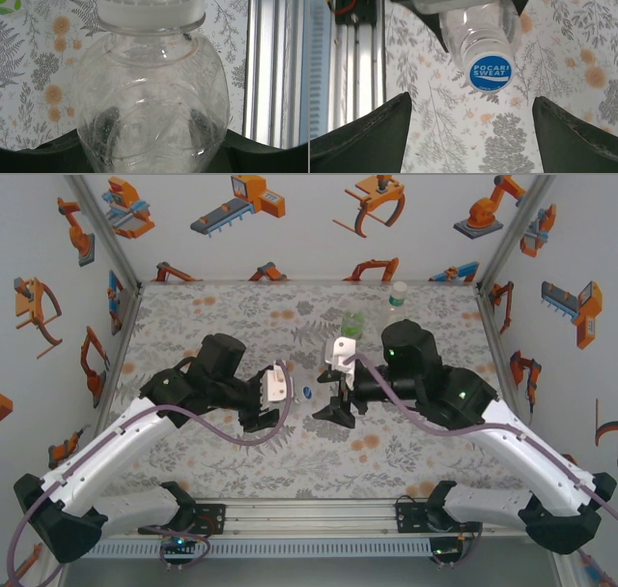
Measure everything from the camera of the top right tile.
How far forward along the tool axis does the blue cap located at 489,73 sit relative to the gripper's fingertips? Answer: about 1.7 centimetres
